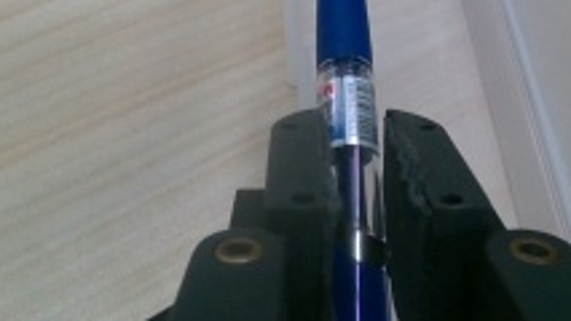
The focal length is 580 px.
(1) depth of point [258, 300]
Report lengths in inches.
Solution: 2.5 in.
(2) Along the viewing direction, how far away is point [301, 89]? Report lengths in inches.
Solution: 7.3 in.
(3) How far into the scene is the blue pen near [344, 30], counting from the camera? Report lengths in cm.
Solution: 11.0 cm.
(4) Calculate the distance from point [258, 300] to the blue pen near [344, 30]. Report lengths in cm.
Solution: 6.3 cm.
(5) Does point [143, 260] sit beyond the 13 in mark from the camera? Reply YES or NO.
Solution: NO.
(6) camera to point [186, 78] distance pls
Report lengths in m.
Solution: 0.181 m.
